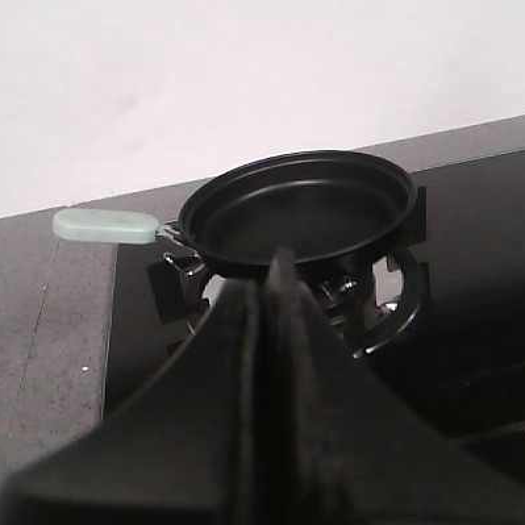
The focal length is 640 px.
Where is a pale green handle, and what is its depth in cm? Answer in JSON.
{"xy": [105, 228], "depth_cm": 40.2}
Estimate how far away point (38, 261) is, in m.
0.610
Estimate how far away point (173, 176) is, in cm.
73.3
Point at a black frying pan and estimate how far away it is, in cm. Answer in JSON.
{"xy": [298, 209], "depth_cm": 50.2}
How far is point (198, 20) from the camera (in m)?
0.663
